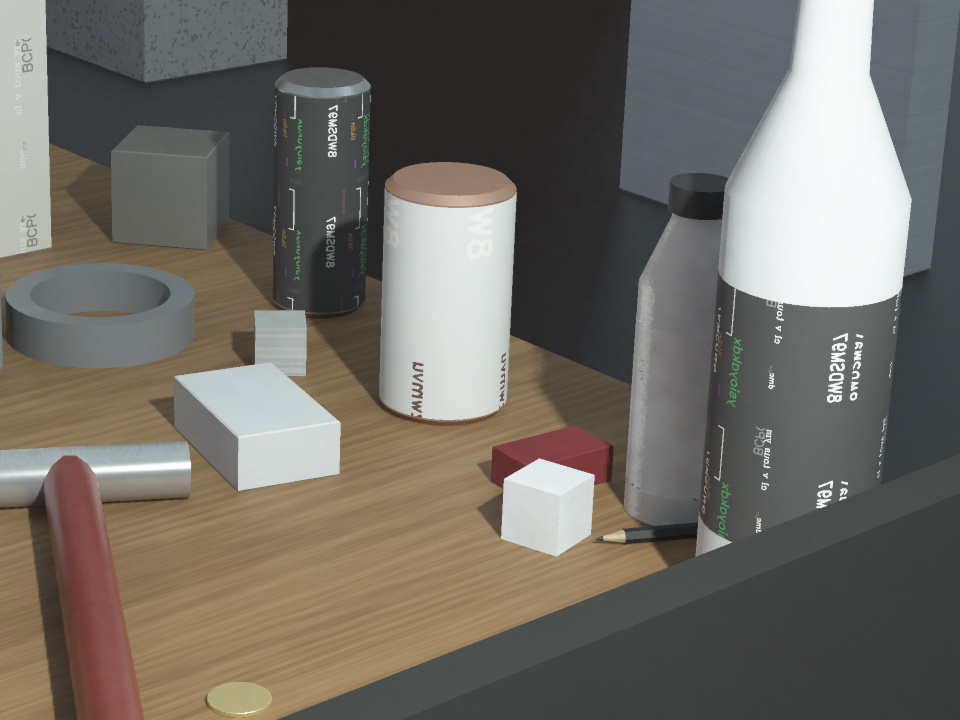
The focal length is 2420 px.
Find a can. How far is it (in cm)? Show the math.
Location: (320, 191)
Endpoints: (317, 317), (323, 68)
Apparent size = √((323 - 317)² + (317 - 68)²) = 249 px
Real size ≈ 13.9 cm
Depth = focal length · real size / apparent size = 2420 · 13.9 / 249 = 135.1 cm
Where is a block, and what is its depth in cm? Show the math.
Location: (547, 507)
Endpoints: (544, 552), (550, 462)
Apparent size = √((550 - 544)² + (552 - 462)²) = 90 px
Real size ≈ 4.3 cm
Depth = focal length · real size / apparent size = 2420 · 4.3 / 90 = 115.6 cm
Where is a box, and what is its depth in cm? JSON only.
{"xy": [256, 426], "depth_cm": 114.3}
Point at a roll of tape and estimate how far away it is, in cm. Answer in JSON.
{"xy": [100, 335], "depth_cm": 127.6}
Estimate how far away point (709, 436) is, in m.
1.021
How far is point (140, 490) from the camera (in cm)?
111.6
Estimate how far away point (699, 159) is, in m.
3.670
